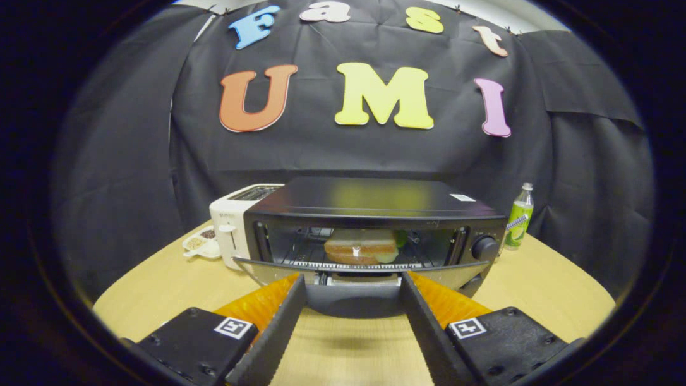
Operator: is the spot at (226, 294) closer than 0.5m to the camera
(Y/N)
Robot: Y
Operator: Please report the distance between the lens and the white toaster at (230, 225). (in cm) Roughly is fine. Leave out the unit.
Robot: 31
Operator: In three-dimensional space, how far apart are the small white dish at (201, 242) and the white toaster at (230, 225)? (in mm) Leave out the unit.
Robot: 193
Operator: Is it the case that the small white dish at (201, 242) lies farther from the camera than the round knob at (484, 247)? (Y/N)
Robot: Y
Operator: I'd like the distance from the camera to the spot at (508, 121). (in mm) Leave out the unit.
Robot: 614
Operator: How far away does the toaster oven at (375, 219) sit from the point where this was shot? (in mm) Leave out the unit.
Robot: 203
